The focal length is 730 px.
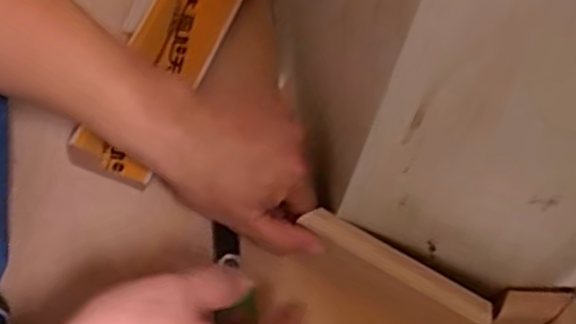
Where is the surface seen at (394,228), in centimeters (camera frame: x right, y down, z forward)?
(6.9, 4.4, 49.1)

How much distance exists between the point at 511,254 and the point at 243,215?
0.170 metres

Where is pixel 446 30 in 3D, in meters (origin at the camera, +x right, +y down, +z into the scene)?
(0.069, -0.058, 0.334)

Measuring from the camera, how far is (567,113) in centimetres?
34.0

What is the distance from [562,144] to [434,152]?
66mm

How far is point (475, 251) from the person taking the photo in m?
0.479

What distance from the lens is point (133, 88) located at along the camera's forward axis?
0.462m

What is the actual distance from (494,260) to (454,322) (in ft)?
0.310

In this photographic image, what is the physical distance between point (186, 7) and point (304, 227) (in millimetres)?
248

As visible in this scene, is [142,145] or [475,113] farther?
[142,145]

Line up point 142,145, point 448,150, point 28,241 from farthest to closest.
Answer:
point 28,241, point 142,145, point 448,150

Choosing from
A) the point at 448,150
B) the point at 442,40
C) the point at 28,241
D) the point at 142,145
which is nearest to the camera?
the point at 442,40

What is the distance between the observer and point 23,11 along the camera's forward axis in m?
0.427

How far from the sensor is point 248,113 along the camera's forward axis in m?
0.487

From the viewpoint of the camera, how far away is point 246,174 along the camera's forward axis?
0.479 m

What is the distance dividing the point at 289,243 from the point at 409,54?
0.630 feet

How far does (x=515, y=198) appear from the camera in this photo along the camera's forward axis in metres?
0.403

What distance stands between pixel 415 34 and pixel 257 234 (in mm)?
206

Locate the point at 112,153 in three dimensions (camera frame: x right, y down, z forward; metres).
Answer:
(-0.138, -0.007, 0.564)

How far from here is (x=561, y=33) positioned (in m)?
0.310

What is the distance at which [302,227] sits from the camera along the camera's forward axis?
510mm

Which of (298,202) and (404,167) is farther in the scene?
(298,202)

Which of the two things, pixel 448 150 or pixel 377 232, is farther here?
pixel 377 232
